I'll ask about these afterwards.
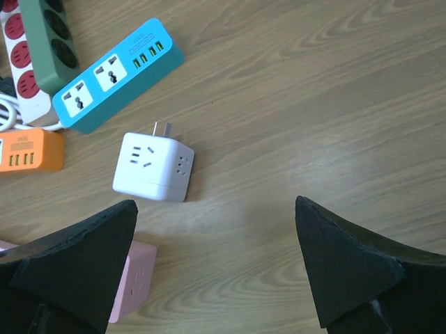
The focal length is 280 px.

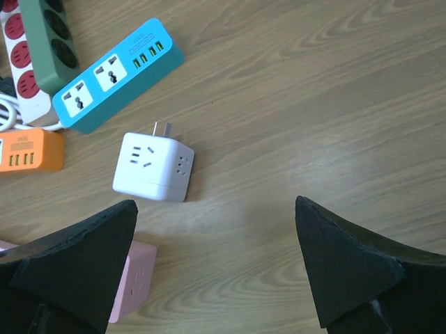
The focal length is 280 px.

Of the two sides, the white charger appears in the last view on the left.
